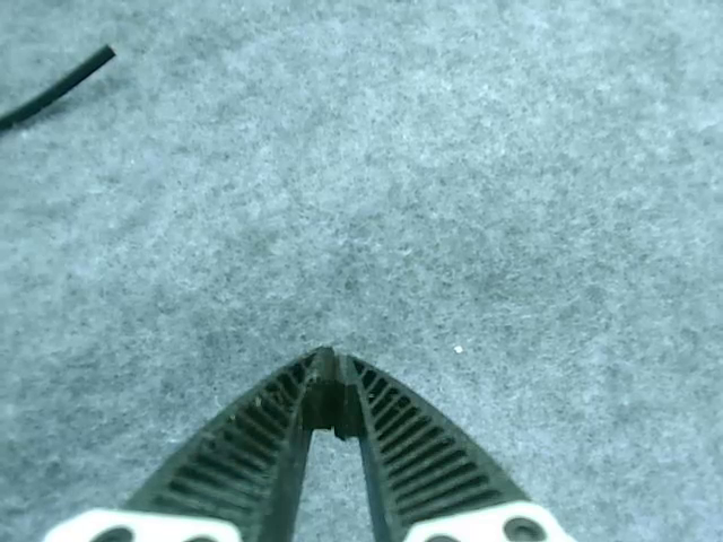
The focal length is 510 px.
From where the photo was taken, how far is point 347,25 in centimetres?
17.9

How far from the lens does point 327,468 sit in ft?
0.458

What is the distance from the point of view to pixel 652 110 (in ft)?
0.591

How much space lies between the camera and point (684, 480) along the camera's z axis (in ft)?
0.483

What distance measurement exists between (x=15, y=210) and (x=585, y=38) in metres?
0.197

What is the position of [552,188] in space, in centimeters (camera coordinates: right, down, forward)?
(5.8, -2.7, 16.8)

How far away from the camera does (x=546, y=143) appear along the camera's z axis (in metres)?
0.173

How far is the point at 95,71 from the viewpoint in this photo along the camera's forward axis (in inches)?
6.37

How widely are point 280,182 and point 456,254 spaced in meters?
0.059

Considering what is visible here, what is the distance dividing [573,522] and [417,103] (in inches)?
5.36

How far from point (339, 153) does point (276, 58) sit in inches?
1.61

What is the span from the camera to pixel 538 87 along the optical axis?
179 mm

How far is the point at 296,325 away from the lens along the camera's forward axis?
5.84 inches

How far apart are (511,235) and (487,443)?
0.209 feet

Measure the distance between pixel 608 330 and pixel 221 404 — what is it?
116 millimetres

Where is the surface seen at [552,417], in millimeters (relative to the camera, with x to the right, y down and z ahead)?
(51, 42, 149)

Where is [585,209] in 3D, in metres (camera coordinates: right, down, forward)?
(0.068, -0.020, 0.167)

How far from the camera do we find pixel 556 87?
179 mm
